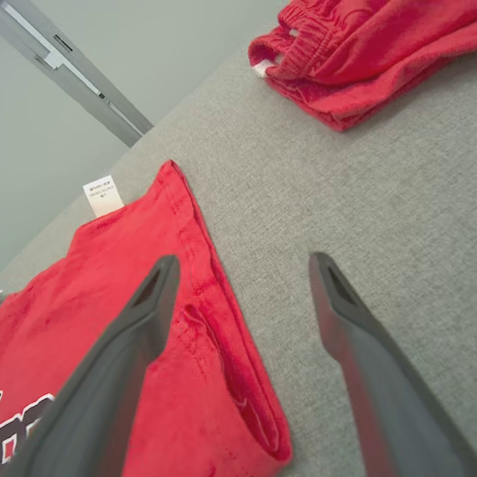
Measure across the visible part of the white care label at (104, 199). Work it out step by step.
True size: about 3.0 cm
Opposite edges: (96, 180), (110, 212)
Apparent size = sqrt((110 - 96)^2 + (212 - 180)^2) = 35 px
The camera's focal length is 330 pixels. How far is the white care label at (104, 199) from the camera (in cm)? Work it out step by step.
Distance = focal length * true size / apparent size = 330 * 3.0 / 35 = 28.3 cm
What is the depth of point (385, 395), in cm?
6.3
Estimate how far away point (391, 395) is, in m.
0.063
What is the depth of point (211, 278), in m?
0.190
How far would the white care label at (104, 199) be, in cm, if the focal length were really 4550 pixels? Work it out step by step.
Distance = focal length * true size / apparent size = 4550 * 3.0 / 35 = 390.0 cm
